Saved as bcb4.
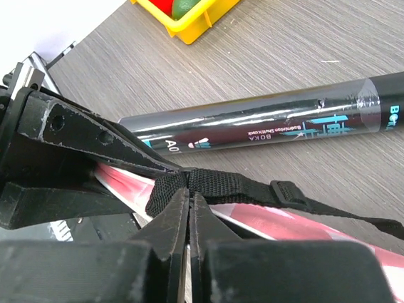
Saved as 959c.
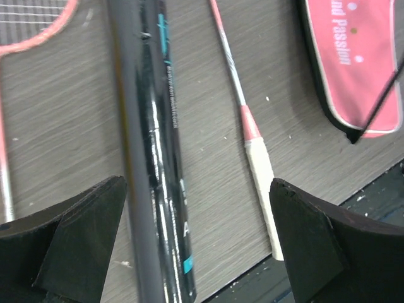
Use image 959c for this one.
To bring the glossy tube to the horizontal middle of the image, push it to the right.
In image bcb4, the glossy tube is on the right.
